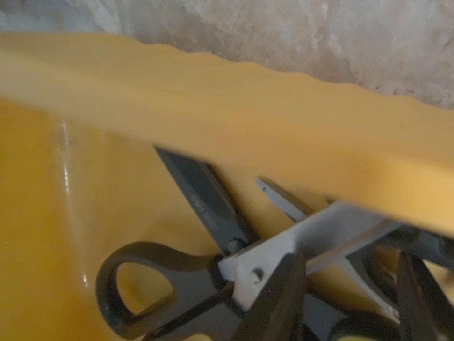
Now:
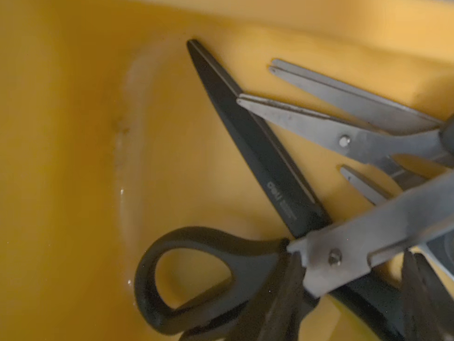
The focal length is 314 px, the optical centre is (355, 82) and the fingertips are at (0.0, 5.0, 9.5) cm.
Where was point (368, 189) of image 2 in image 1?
[288, 206]
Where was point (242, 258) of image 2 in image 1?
[179, 273]
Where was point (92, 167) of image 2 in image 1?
[38, 179]
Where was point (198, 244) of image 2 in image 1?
[143, 259]
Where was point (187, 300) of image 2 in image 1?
[145, 308]
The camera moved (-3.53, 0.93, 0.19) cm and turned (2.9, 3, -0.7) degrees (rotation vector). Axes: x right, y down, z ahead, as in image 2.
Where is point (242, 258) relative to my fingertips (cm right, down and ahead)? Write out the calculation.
In image 1: (179, 273)
Lens distortion: small
Without the rotation = (179, 273) rotated by (-2.9, -3, 0.7) degrees = (148, 300)
Parallax in x = 148 − 242 = -94 px
Pixels from centre = 148 − 355 = -207 px
Depth = (focal length × move right − pixels from centre × move ahead) ÷ parallax = (314 × (-3.53) − (-207) × 0.19) ÷ (-94) = (-1108.42 − (-39.33)) ÷ (-94) = -1069.09 ÷ (-94) = 11.4 cm
Right of the camera ≈ -4.1 cm
Down from the camera ≈ 6.0 cm
Offset = (right, down, depth) − fingertips = (-4.1, 6.0, 11.4) − (0.0, 5.0, 9.5) = (-4.1, 1.0, 1.9) cm
Is that point where the fingertips would close? maybe
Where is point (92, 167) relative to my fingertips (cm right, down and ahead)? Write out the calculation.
In image 1: (38, 179)
Lens distortion: small
Without the rotation = (38, 179) rotated by (-2.9, -3, 0.7) degrees = (-5, 199)
Parallax in x = -5 − 92 = -97 px
Pixels from centre = -5 − 355 = -360 px
Depth = (focal length × move right − pixels from centre × move ahead) ÷ parallax = (314 × (-3.53) − (-360) × 0.19) ÷ (-97) = (-1108.42 − (-68.4)) ÷ (-97) = -1040.02 ÷ (-97) = 10.7 cm
Right of the camera ≈ -8.9 cm
Down from the camera ≈ 2.7 cm
Offset = (right, down, depth) − fingertips = (-8.9, 2.7, 10.7) − (0.0, 5.0, 9.5) = (-8.9, -2.3, 1.2) cm
Is that point where the fingertips would close? no
